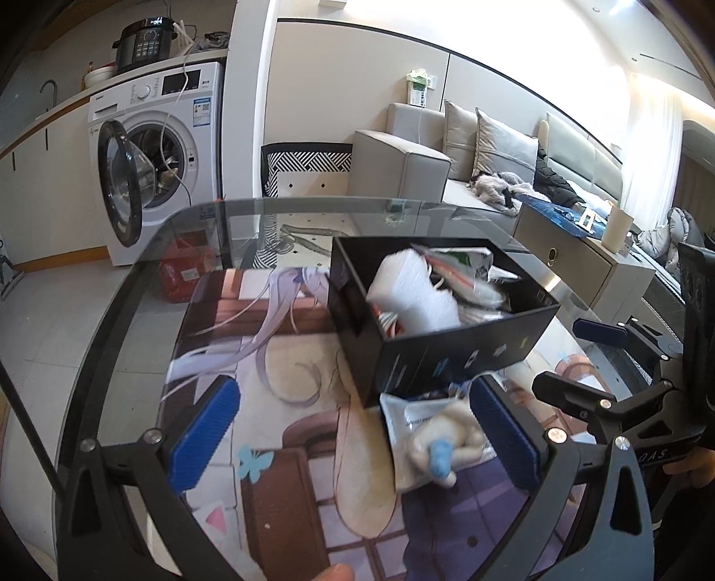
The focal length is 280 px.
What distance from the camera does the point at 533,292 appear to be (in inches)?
8.74

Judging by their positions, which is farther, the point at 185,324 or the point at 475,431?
the point at 185,324

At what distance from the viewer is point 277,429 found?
0.540ft

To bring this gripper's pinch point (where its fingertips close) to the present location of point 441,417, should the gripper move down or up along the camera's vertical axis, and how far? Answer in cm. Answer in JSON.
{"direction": "down", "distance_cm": 3.9}

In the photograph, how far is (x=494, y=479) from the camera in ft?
0.473

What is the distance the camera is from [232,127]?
31.68 inches

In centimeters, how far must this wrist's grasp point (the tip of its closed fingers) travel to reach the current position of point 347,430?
7.0

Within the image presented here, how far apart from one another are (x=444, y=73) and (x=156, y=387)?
75.38 inches

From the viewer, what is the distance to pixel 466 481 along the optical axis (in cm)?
14.4

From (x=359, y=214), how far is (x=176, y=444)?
20.93 inches

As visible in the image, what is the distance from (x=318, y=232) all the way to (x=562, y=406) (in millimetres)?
404

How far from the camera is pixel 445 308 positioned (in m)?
0.178

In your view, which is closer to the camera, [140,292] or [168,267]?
[140,292]

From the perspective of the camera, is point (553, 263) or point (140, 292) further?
point (553, 263)

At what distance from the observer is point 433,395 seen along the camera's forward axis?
0.658 ft

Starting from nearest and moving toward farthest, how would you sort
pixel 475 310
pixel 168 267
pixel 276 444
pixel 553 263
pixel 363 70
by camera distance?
pixel 276 444
pixel 475 310
pixel 168 267
pixel 553 263
pixel 363 70

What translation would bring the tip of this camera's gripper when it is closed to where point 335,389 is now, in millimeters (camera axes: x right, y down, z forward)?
(-15, 34, 66)

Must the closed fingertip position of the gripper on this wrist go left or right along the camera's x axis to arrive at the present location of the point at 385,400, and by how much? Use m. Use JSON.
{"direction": "right", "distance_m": 0.020}

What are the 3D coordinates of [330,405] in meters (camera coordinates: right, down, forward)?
(-0.018, 0.077, 0.186)

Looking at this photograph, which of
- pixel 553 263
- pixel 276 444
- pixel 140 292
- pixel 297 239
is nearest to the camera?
pixel 276 444

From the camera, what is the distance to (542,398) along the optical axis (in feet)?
0.418

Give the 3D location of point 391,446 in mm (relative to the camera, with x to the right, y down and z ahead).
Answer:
(24, 100, 165)

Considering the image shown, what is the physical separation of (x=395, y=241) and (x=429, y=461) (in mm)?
182

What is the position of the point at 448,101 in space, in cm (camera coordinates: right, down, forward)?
(50.7, -107.5, 116.5)

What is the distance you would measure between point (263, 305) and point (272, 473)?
0.529 ft

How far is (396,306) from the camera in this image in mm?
152

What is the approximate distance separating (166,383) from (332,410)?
0.135m
